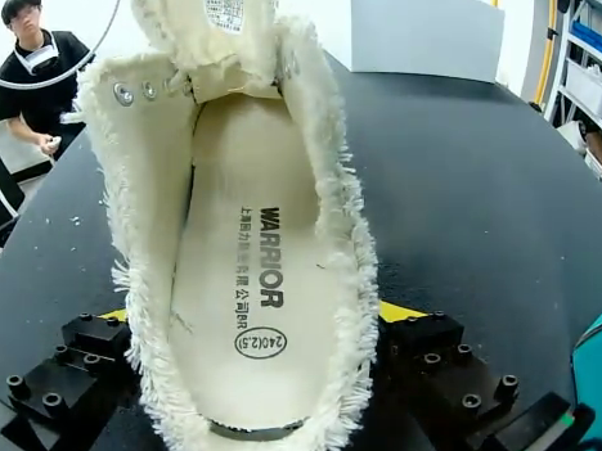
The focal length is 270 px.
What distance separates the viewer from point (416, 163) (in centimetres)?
18.5

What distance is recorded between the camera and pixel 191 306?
3.63 inches

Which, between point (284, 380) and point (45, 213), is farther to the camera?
point (45, 213)

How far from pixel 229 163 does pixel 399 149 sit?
0.134 m

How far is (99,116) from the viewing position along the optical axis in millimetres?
64

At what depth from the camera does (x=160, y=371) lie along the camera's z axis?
0.065 metres

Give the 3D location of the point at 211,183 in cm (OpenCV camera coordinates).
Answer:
(-4.3, -2.0, 12.4)

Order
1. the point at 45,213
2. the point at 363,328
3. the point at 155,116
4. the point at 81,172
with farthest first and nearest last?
1. the point at 81,172
2. the point at 45,213
3. the point at 155,116
4. the point at 363,328

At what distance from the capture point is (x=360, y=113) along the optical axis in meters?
0.235

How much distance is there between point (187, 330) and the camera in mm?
87

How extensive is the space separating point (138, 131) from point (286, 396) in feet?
0.354

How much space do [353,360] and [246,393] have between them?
37 millimetres

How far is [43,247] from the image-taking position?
0.133m

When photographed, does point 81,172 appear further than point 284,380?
Yes

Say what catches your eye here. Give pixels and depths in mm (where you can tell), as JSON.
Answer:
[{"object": "printed insole", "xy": [245, 275], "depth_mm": 103}, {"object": "tongue", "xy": [214, 10]}]

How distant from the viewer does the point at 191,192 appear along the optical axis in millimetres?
122

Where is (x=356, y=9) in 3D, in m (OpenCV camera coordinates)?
(0.080, -0.262, 0.252)

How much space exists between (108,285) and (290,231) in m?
0.104
